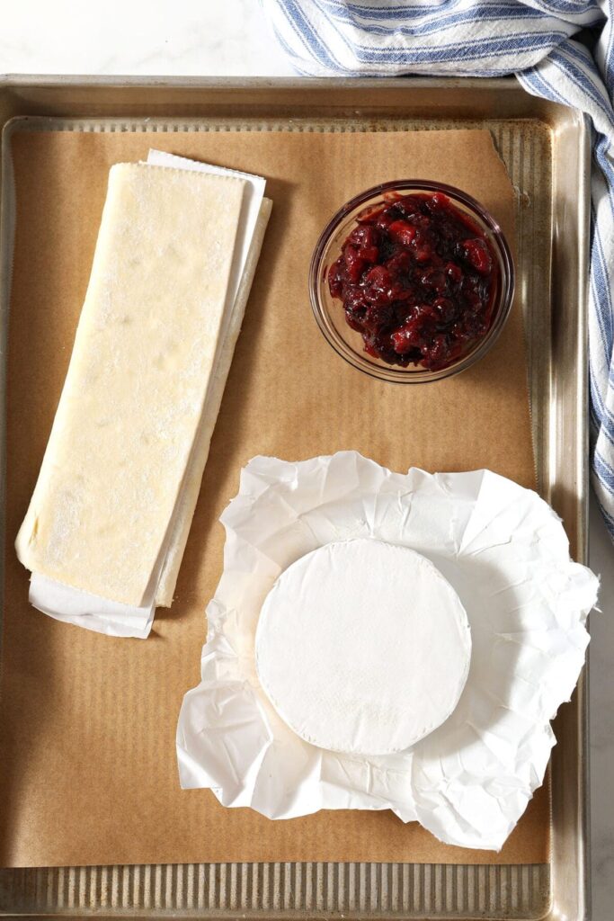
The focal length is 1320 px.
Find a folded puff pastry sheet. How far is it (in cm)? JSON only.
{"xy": [133, 381], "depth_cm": 72.2}
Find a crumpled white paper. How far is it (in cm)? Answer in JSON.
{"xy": [501, 673], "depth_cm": 71.0}
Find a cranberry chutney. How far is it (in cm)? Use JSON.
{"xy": [416, 279], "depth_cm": 66.4}
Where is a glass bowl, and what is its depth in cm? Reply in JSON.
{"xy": [335, 307], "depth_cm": 70.9}
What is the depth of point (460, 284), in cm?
67.0
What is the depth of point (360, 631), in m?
0.709
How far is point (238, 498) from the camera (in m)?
0.708
